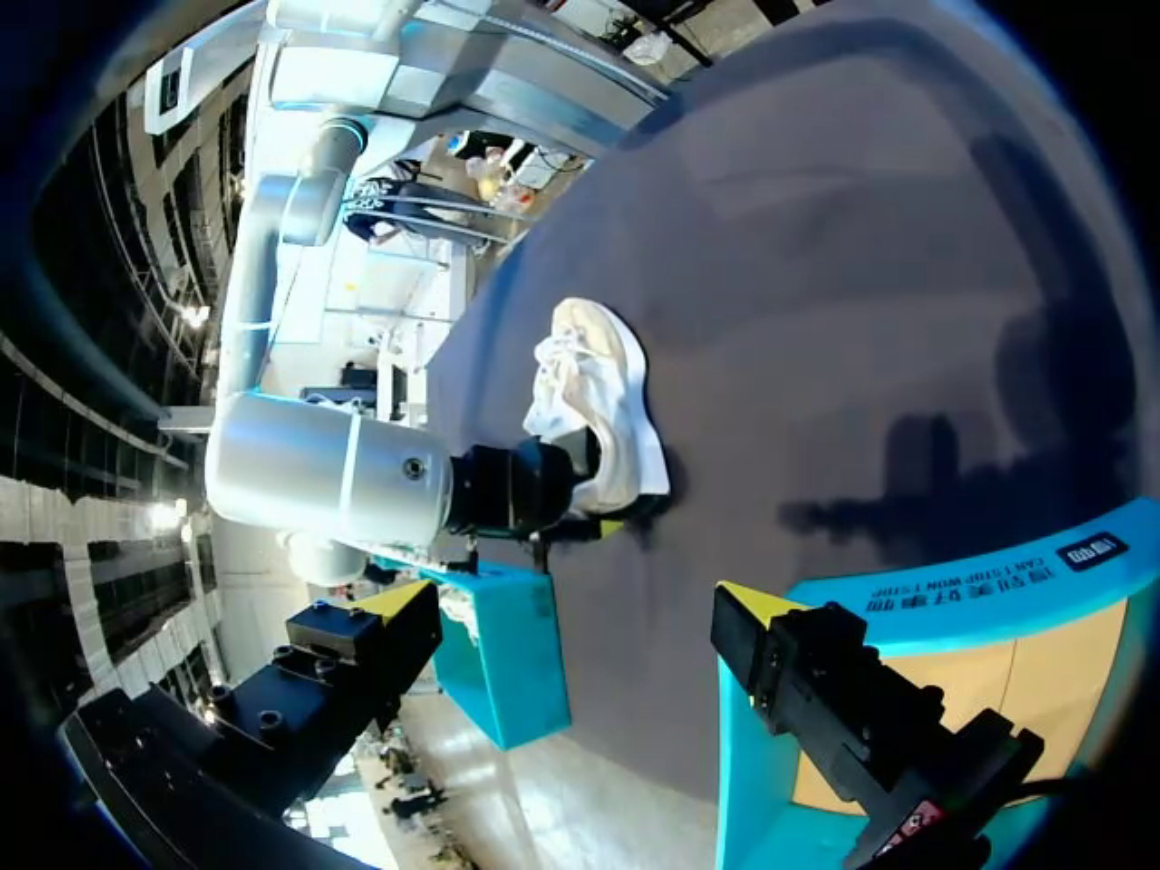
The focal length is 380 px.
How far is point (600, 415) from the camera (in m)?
0.386
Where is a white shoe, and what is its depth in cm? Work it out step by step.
Location: (589, 379)
Edge pixels: (526, 418), (644, 395)
Apparent span = sqrt((644 - 526)^2 + (418 - 395)^2) = 120 px
Actual span ≈ 13.6 cm
Depth = focal length * actual span / apparent span = 380 * 13.6 / 120 = 43.1 cm
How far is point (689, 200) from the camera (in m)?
0.378
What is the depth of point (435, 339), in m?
3.265
